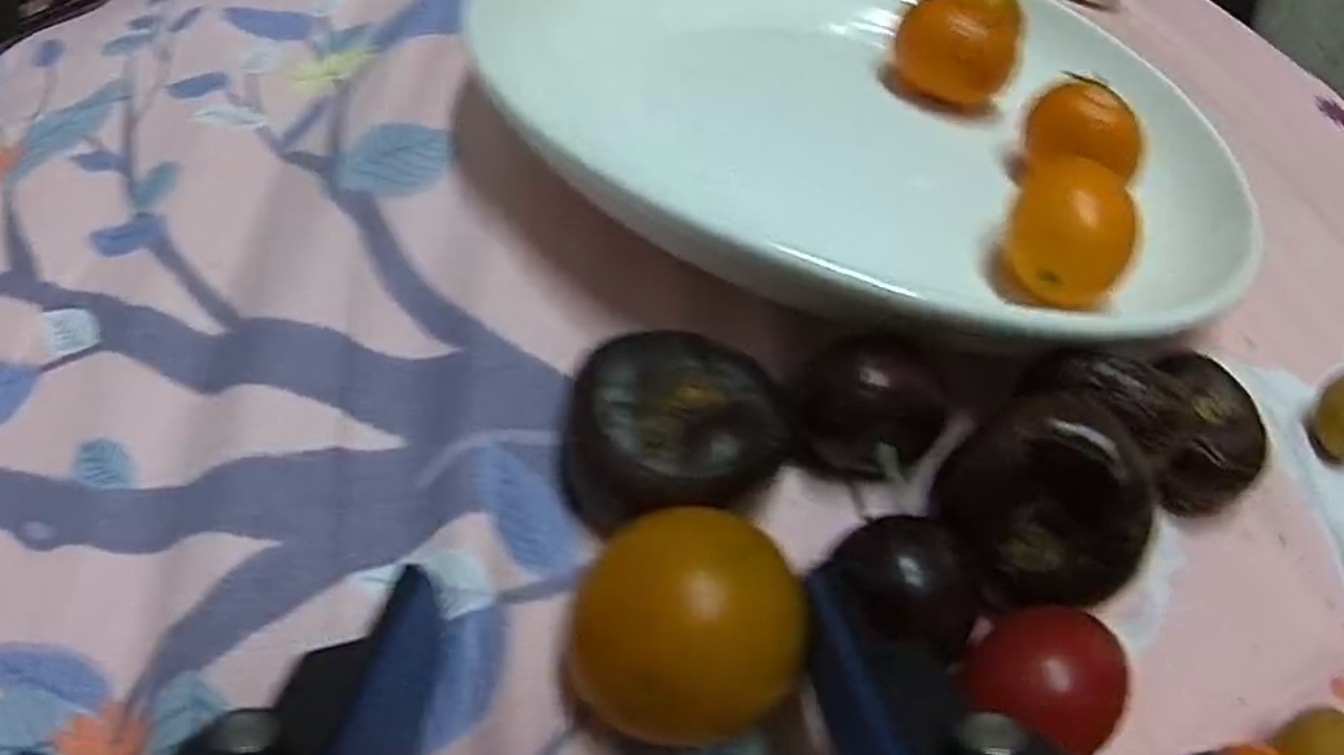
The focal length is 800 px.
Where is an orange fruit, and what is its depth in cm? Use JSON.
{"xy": [688, 624], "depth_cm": 10.3}
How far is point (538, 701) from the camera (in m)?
0.121
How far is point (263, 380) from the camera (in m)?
0.160
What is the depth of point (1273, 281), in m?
0.215
